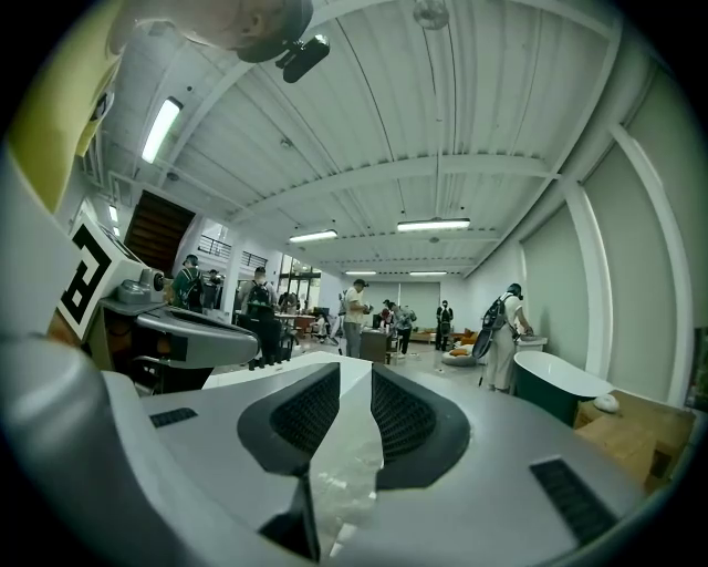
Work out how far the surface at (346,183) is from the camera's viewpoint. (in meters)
2.05

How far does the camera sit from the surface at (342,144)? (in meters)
1.64

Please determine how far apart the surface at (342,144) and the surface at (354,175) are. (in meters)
0.44

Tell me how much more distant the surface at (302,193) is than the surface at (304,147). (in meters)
0.65

